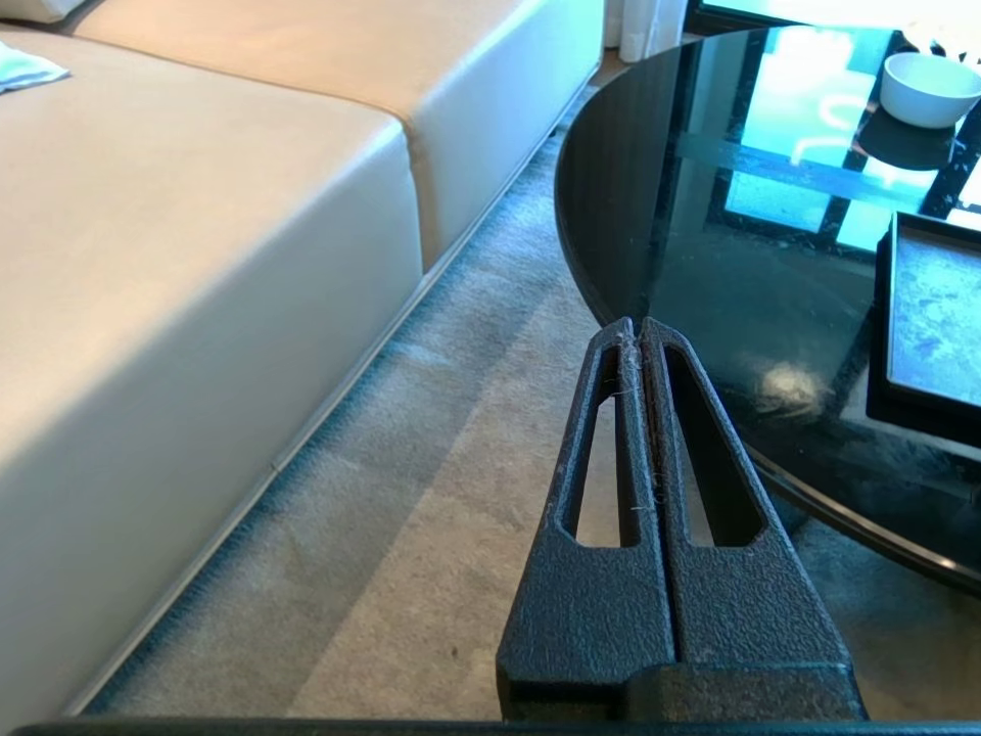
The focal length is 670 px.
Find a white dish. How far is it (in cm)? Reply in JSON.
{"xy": [931, 90], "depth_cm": 85.6}
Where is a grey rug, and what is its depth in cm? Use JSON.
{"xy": [336, 619], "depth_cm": 81.6}
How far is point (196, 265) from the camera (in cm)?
59.1
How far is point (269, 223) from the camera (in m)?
0.65
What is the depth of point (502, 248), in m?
1.31
